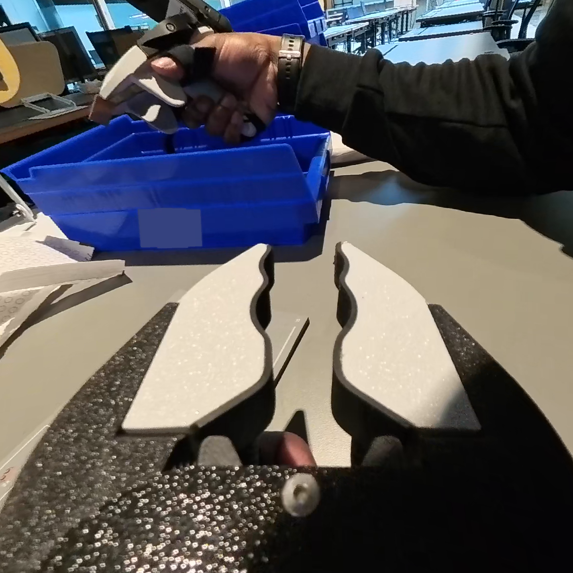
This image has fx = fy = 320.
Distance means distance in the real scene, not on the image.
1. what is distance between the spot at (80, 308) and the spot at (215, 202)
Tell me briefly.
Around 155 millimeters, point to point.
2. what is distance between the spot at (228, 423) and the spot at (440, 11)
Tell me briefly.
Around 5586 millimeters, point to point.
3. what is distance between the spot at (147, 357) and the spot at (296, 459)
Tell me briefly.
Around 114 millimeters, point to point.
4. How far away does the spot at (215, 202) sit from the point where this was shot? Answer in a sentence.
The camera is 302 millimeters from the spot at (215, 202).
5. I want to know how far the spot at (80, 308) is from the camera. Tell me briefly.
About 305 millimeters from the camera.
